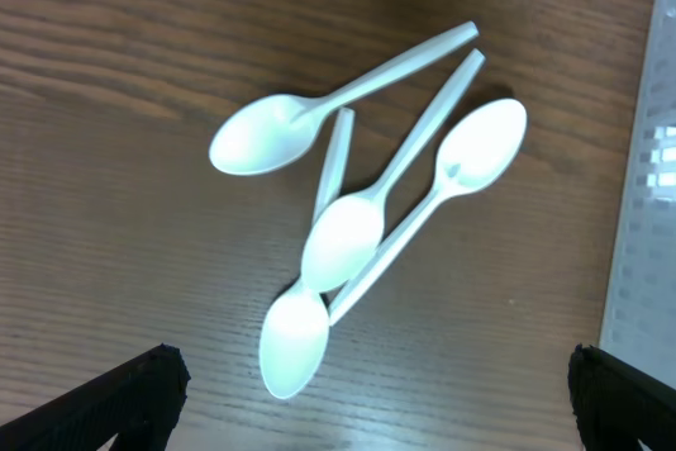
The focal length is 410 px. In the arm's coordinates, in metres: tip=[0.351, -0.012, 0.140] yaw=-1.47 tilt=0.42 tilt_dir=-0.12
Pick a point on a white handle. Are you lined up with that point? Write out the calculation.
White handle: pixel (357, 286)
Spot straight below the gripper: (345, 272)
Error right in the image ≈ 0.008 m
Error up in the image ≈ -0.010 m
Image right, in the arm's axes = (cos(yaw), sin(yaw)) = (cos(-1.47), sin(-1.47)) = (0.101, -0.995)
Image up, in the arm's axes = (-sin(yaw), cos(yaw)) = (0.995, 0.101)
Move = error right * image right + error up * image up = 0.008 * (0.101, -0.995) + (-0.010) * (0.995, 0.101) = (-0.009, -0.009) m
Goal = tip + move = (0.351, -0.012) + (-0.009, -0.009) = (0.342, -0.021) m
Length of the move = sqrt((-0.009)^2 + (-0.009)^2) = 0.013 m
Lined up (within 0.02 m)? 0.013 < 0.02, so yes
